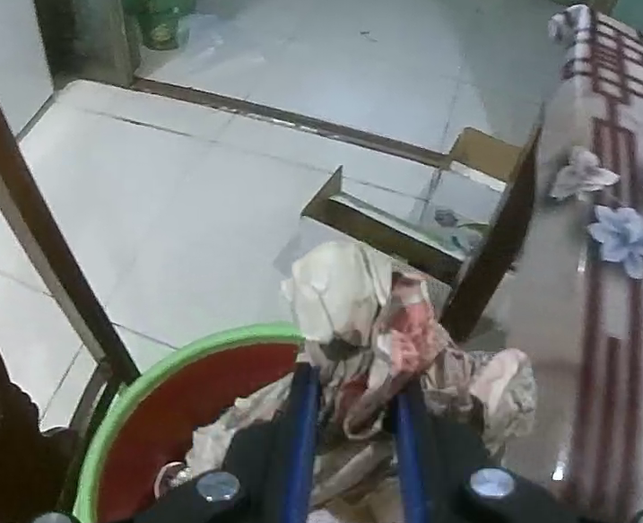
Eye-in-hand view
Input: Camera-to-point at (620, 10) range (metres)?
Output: 0.976 metres
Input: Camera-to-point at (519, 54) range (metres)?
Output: 1.864 metres
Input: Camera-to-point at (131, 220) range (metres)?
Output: 1.273 metres
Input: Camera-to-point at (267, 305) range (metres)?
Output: 1.160 metres
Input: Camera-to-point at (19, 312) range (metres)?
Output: 1.120 metres
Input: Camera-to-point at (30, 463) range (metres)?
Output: 0.401 metres
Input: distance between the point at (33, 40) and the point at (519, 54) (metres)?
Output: 1.665 metres
